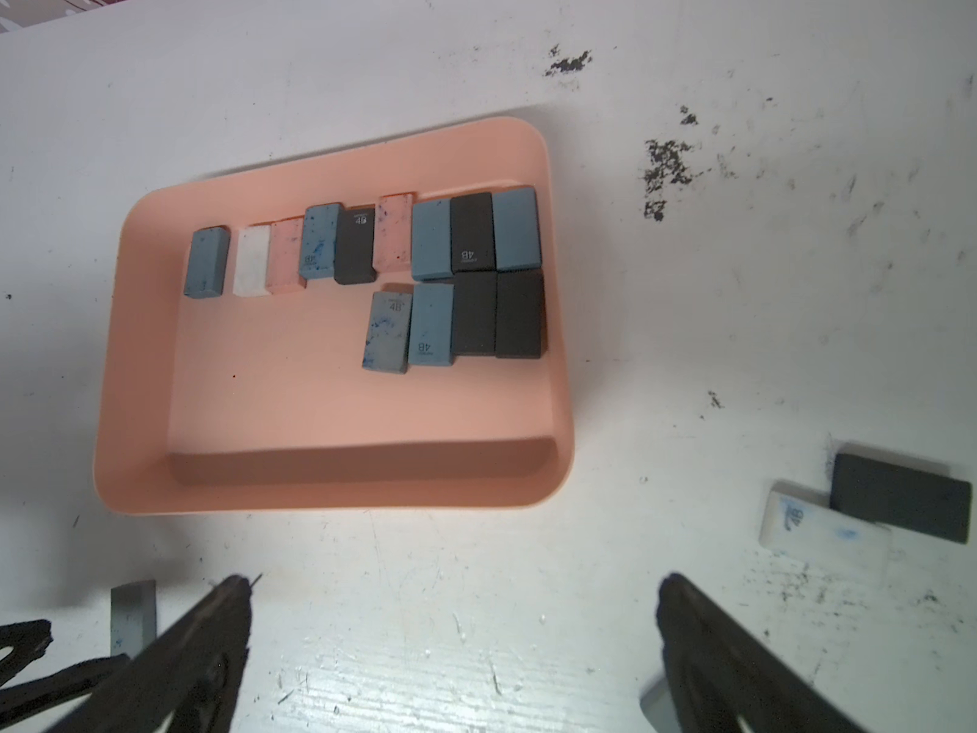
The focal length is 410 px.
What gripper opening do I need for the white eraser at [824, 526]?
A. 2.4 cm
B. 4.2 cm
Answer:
A
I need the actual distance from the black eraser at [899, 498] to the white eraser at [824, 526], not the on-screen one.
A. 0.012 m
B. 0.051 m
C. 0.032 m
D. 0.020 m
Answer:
C
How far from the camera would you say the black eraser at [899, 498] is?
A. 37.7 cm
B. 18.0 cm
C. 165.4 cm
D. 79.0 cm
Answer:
B
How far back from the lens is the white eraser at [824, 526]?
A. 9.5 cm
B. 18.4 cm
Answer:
B
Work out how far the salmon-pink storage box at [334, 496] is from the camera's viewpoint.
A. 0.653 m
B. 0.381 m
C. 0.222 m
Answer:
C
